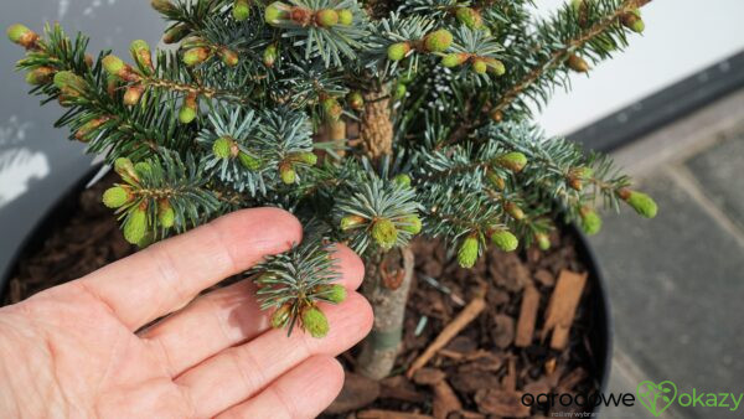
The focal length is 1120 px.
**Camera-to-wood chip at x=451, y=330 range? (Unit: cm)**
43.2 cm.

**Whats the length of the wood chip at x=451, y=330
(Unit: cm)**
4.6 cm.

